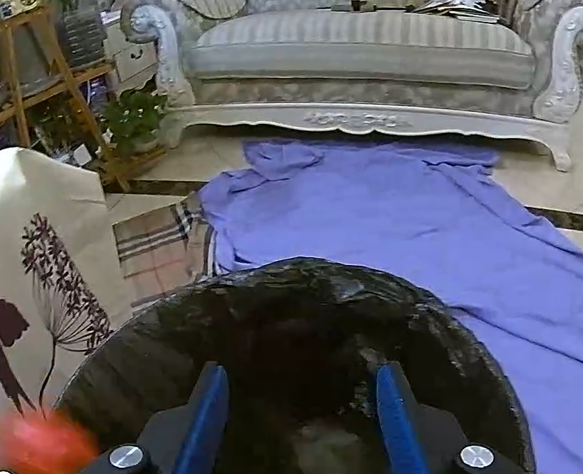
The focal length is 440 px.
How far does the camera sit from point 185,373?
28.9 centimetres

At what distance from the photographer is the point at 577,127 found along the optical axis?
1.693 metres

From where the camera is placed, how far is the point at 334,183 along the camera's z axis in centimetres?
140.8

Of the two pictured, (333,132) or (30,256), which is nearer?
(30,256)

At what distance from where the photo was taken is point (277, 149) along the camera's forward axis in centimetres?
163.2

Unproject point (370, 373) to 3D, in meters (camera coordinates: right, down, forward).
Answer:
(0.055, 0.095, 0.292)

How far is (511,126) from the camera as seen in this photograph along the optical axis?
1.380m

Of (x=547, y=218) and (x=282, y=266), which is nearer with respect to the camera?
(x=282, y=266)

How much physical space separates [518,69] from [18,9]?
1.637 metres

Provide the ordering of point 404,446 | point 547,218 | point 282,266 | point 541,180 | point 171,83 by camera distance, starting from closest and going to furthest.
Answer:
point 404,446, point 282,266, point 547,218, point 541,180, point 171,83

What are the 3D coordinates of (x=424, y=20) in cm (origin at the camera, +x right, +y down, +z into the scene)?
(44.9, -75.3, 132.5)

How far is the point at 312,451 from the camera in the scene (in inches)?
12.72

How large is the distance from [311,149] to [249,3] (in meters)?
0.937

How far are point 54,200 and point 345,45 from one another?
1.219 meters

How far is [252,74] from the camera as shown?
1533 millimetres

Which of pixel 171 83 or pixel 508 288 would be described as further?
pixel 171 83

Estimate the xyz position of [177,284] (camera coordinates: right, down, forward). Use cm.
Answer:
(-30.3, 12.3, 112.9)

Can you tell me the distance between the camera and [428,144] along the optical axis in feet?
5.076

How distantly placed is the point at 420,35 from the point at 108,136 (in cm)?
117.5

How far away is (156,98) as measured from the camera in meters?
1.591

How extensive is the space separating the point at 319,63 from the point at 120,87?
60.08 inches

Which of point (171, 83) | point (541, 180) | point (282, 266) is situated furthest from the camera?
point (171, 83)

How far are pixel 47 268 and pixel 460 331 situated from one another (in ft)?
1.128
